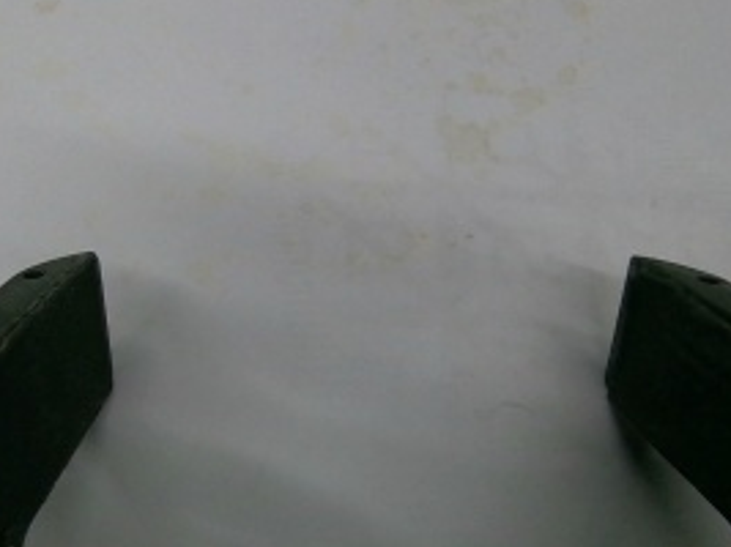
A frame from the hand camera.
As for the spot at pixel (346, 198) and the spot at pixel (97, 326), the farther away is the spot at pixel (346, 198).
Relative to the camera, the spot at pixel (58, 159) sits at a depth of 122 mm.
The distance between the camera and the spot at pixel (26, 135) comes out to 123 mm.
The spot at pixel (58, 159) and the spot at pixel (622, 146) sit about 125 mm from each other.
